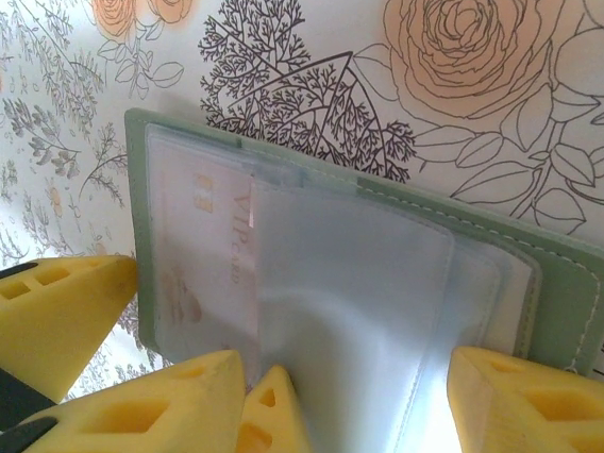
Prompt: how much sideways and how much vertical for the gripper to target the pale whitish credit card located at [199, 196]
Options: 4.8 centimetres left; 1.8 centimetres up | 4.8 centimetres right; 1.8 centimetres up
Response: 4.8 centimetres left; 1.8 centimetres up

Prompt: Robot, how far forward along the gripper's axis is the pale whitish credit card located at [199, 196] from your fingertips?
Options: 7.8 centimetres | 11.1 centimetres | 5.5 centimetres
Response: 5.5 centimetres

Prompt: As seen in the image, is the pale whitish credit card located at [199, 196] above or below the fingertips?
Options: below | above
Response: above

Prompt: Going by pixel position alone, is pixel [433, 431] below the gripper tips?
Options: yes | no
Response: yes

